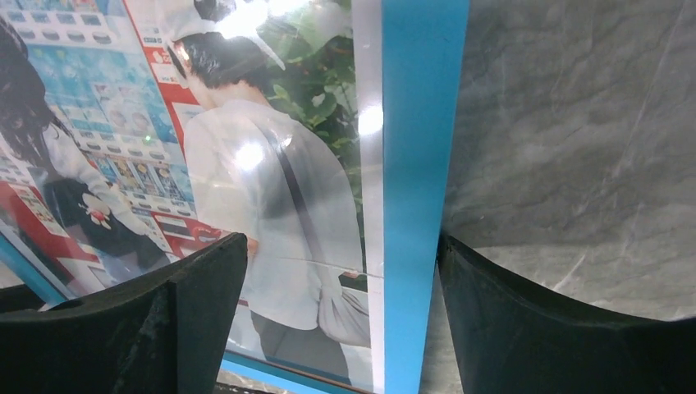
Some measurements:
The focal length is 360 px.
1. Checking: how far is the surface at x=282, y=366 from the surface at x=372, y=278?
0.135m.
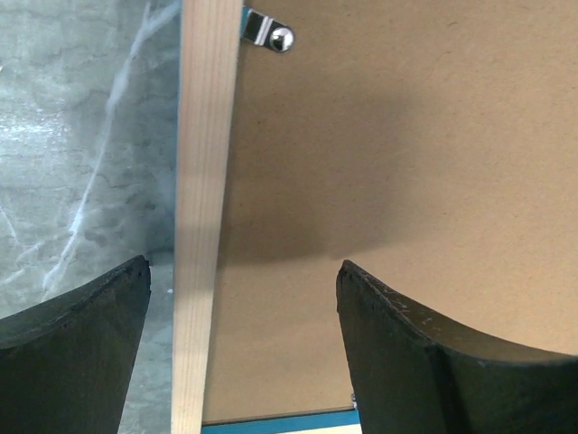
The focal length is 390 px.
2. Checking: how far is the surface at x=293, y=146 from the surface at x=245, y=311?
0.079m.
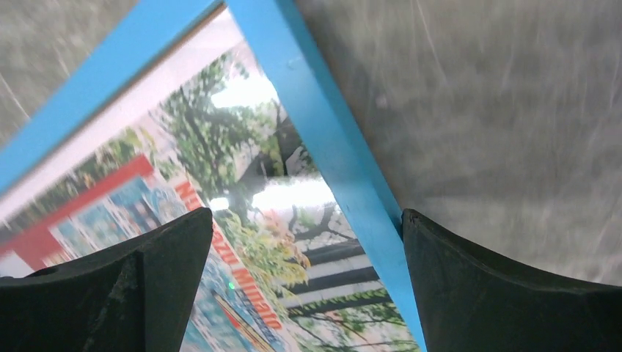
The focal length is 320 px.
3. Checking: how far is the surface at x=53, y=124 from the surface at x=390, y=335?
0.241m.
